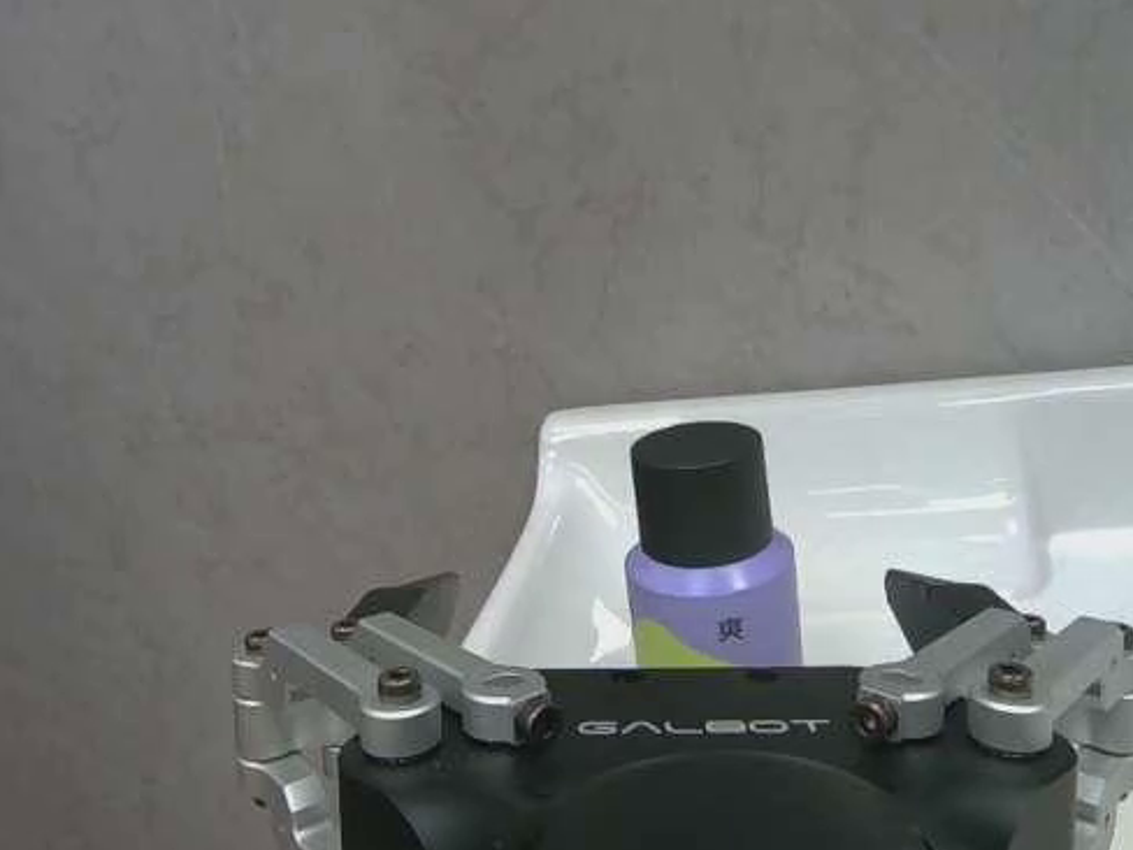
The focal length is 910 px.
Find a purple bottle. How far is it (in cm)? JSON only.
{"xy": [711, 574], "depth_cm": 21.6}
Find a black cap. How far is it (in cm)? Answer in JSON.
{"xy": [697, 470], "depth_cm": 21.6}
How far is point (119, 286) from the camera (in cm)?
46.3
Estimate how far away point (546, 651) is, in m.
0.311
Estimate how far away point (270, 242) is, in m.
0.444
